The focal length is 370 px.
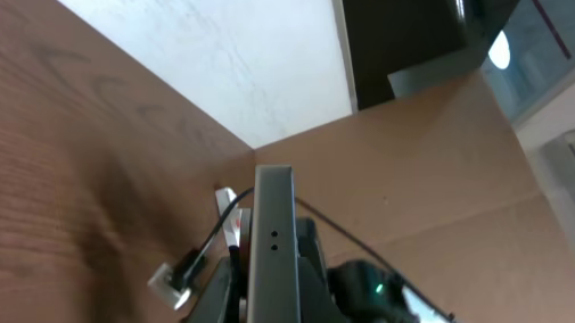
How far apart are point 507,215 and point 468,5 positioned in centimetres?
57.3

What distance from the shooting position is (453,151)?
110.4 centimetres

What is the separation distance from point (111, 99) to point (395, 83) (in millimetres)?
828

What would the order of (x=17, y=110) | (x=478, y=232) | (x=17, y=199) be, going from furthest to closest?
1. (x=478, y=232)
2. (x=17, y=110)
3. (x=17, y=199)

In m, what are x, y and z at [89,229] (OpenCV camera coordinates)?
(-0.221, 0.076, 0.408)

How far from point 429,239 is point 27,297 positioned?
98.6 centimetres

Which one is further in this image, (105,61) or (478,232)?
(478,232)

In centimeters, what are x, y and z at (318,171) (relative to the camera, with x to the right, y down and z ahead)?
(9.8, 3.0, 120.0)

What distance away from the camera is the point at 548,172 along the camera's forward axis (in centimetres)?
313.2

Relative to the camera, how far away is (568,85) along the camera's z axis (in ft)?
5.981

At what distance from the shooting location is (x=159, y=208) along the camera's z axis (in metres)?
0.569

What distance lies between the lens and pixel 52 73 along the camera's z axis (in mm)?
424

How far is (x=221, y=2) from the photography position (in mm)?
583

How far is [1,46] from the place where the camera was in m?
0.361

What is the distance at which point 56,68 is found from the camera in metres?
0.433

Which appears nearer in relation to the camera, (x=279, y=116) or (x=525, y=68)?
(x=279, y=116)

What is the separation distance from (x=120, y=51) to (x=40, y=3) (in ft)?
0.534

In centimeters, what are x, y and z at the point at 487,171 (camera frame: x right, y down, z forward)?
(57.0, 2.7, 106.7)

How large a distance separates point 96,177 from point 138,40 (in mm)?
270

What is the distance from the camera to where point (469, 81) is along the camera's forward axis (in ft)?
3.737

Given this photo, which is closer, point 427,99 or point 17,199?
point 17,199

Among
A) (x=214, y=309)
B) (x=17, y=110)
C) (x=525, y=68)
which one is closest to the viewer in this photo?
(x=214, y=309)

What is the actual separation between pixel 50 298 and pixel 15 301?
36 millimetres
